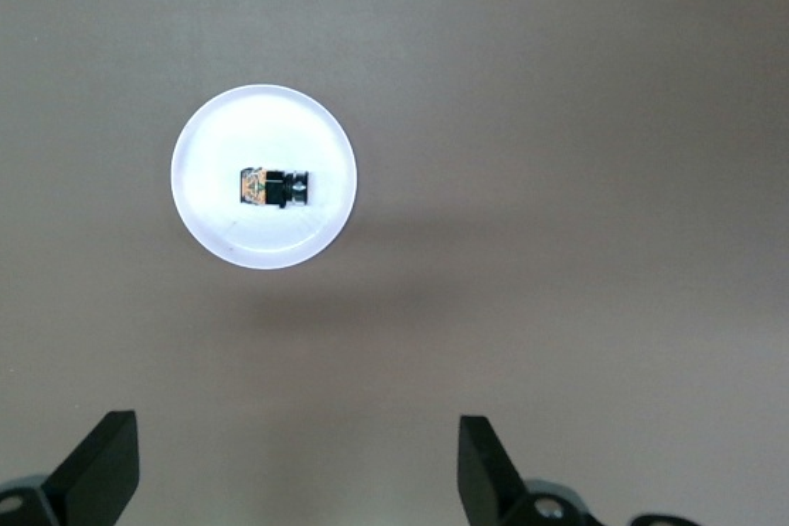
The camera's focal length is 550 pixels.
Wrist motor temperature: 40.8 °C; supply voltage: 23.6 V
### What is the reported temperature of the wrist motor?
40.8 °C

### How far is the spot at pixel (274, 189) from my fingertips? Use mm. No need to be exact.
403

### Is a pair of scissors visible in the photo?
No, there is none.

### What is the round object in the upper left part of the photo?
A plate

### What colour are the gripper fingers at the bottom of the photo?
The gripper fingers are black.

